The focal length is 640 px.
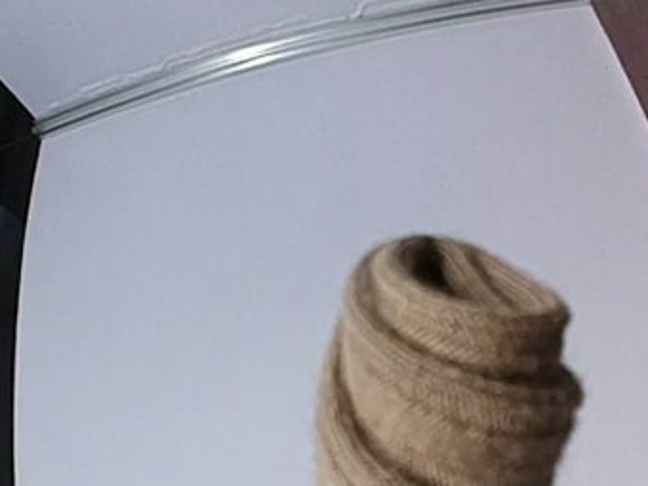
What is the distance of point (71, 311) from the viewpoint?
35.90 inches

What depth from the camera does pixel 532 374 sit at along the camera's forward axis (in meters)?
0.06

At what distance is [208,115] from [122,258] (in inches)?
10.33

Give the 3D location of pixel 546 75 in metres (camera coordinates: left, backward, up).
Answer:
(-0.313, -0.874, 0.250)

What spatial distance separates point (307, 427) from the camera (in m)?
0.73

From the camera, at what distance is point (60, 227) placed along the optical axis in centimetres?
99.7

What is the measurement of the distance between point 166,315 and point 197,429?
169mm

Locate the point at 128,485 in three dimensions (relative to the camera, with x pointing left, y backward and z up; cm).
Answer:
(25.9, -76.2, -30.1)

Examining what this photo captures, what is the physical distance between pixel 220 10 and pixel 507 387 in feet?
3.21

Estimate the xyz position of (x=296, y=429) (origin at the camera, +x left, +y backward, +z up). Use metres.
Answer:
(0.035, -0.736, -0.219)

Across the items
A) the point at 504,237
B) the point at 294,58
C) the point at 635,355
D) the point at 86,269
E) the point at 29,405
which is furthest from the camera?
the point at 294,58

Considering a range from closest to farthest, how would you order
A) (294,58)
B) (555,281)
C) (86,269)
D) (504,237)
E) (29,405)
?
(555,281)
(504,237)
(29,405)
(86,269)
(294,58)

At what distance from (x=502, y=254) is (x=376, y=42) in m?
0.42

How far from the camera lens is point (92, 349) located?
0.87 meters

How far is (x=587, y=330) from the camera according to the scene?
27.15 inches

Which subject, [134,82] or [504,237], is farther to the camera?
[134,82]

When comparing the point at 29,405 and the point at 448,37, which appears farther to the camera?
the point at 448,37

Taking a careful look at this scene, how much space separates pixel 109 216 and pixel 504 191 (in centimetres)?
58.9

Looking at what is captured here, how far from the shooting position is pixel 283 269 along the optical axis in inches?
33.14

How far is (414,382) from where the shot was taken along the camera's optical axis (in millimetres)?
59

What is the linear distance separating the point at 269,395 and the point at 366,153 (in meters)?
0.36

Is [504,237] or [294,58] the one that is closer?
[504,237]

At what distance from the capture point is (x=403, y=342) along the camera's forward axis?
6.2 cm
